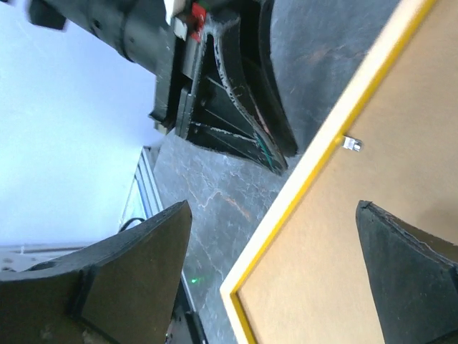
Q: Along the direction of approach, how far does the small metal clip at (352, 143) lie ahead of the tips, in millimeters?
A: 65mm
Q: Align with the small metal clip at (352, 143): left or right?
A: right
